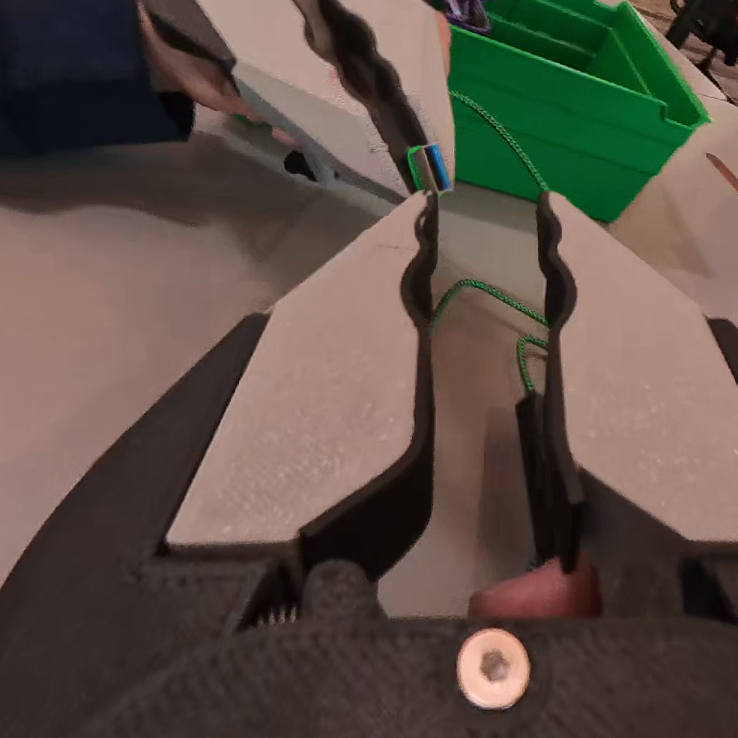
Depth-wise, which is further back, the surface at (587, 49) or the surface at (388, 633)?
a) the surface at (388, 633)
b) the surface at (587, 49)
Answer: b)
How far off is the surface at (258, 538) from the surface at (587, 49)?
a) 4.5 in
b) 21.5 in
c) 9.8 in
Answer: b)
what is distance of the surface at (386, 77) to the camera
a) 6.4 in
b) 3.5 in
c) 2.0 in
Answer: a)
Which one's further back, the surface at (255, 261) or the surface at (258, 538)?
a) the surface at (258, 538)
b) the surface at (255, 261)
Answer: b)
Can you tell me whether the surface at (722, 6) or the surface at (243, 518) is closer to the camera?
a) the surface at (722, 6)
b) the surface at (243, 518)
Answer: b)
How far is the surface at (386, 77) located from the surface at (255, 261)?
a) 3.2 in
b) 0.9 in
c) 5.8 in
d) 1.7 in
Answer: c)
